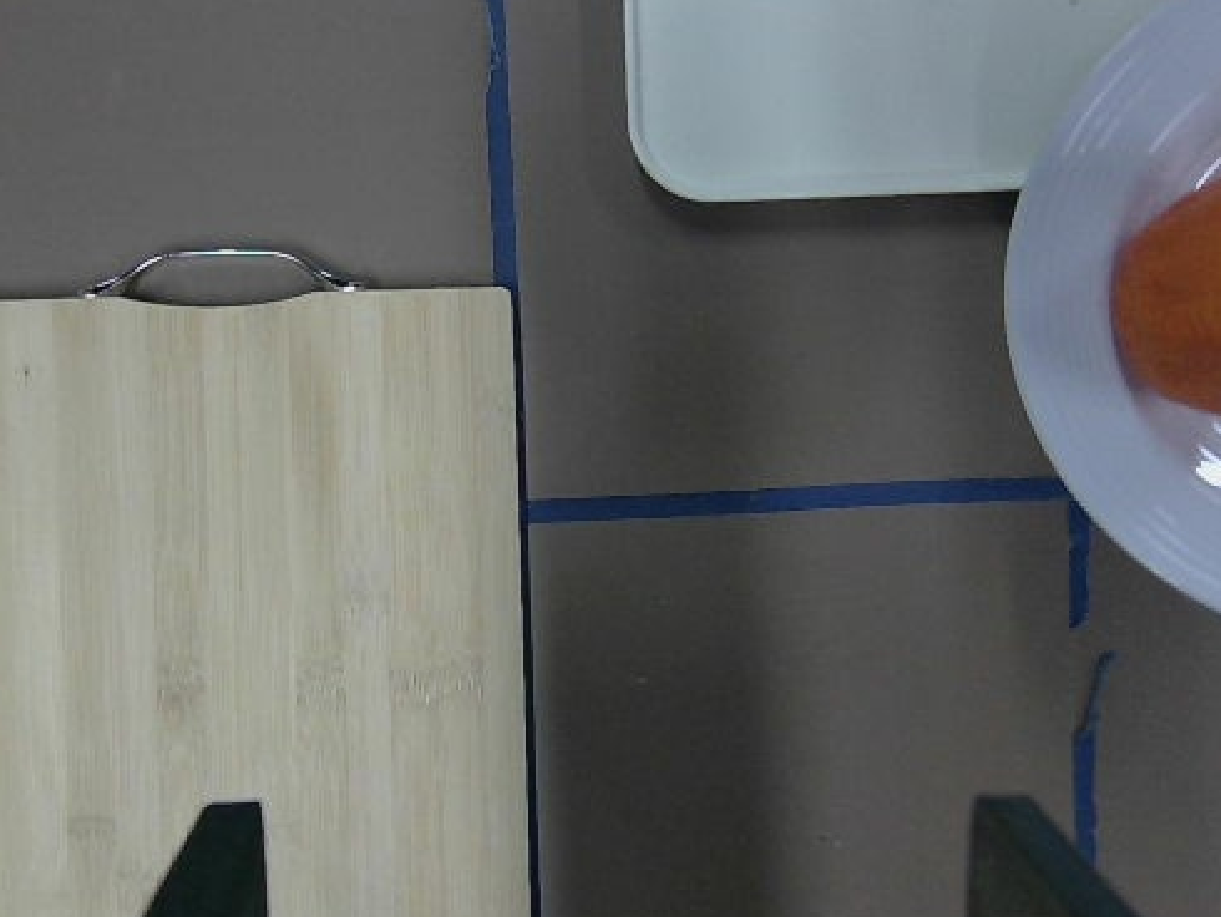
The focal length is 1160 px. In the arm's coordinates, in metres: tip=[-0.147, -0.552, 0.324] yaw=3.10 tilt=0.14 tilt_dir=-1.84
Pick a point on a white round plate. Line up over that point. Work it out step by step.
White round plate: at (1199, 98)
Where the gripper would land: (531, 568)
Error right in the picture ≈ 0.216 m
Error up in the picture ≈ 0.162 m
Picture right, in the arm's axes = (cos(yaw), sin(yaw)) = (cos(3.10), sin(3.10)) = (-0.999, 0.042)
Picture up, in the arm's axes = (-sin(yaw), cos(yaw)) = (-0.042, -0.999)
Move = error right × picture right + error up × picture up = 0.216 × (-0.999, 0.042) + 0.162 × (-0.042, -0.999) = (-0.223, -0.153) m
New position = tip + move = (-0.147, -0.552) + (-0.223, -0.153) = (-0.370, -0.705) m
Distance to move = √((-0.223)² + (-0.153)²) = 0.270 m
Lined up already (within 0.02 m)? 0.270 ≥ 0.02, so no
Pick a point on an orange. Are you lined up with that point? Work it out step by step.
Orange: at (1212, 280)
Where the gripper would land: (531, 568)
Error right in the picture ≈ 0.196 m
Error up in the picture ≈ 0.098 m
Picture right, in the arm's axes = (cos(yaw), sin(yaw)) = (cos(3.10), sin(3.10)) = (-0.999, 0.042)
Picture up, in the arm's axes = (-sin(yaw), cos(yaw)) = (-0.042, -0.999)
Move = error right × picture right + error up × picture up = 0.196 × (-0.999, 0.042) + 0.098 × (-0.042, -0.999) = (-0.200, -0.090) m
New position = tip + move = (-0.147, -0.552) + (-0.200, -0.090) = (-0.347, -0.642) m
Distance to move = √((-0.200)² + (-0.090)²) = 0.219 m
Lined up (within 0.02 m)? 0.219 ≥ 0.02, so no
